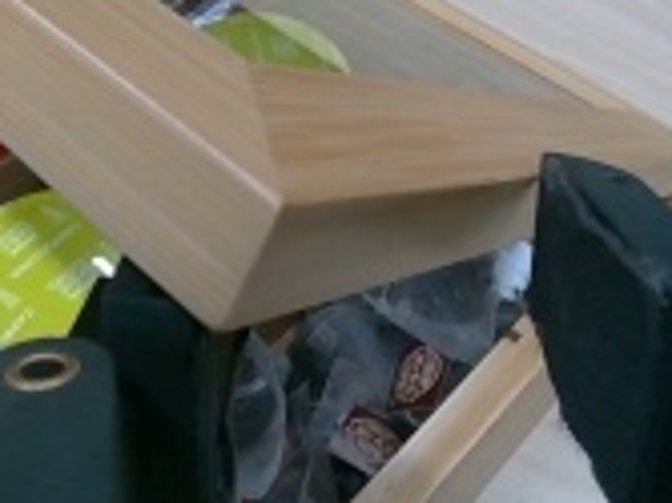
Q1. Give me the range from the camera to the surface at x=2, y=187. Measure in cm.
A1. The surface at x=2, y=187 sits about 24.7 cm away.

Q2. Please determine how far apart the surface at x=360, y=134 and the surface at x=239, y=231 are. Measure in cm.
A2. Around 2.5 cm, point to point.

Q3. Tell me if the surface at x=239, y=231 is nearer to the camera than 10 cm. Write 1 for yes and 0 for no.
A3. 1

